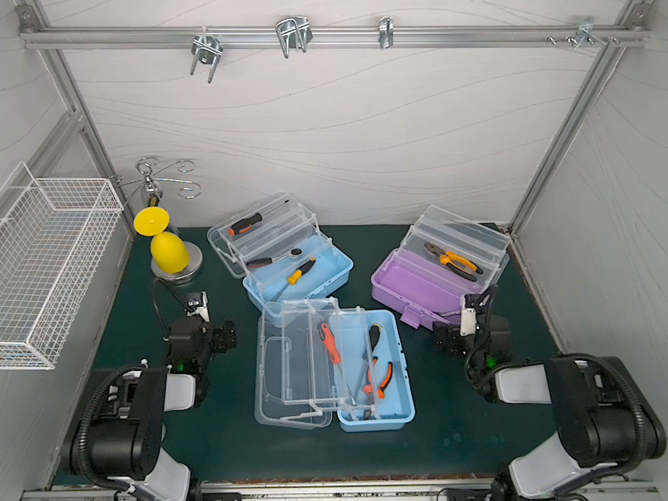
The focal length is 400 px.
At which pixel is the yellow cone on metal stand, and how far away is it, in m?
(174, 260), 0.971 m
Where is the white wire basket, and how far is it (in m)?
(22, 287), 0.700 m
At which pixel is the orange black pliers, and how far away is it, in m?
(458, 264), 1.058 m
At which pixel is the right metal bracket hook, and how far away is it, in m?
(586, 32), 0.785 m
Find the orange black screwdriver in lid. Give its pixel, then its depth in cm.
(243, 226), 103.5 cm
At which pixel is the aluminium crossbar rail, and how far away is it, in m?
(30, 35), 0.778 m
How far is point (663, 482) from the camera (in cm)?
76.8
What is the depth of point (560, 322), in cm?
108.8
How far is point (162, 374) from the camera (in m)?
0.514
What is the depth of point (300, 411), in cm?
77.6
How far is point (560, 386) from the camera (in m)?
0.512
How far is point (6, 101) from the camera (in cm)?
74.3
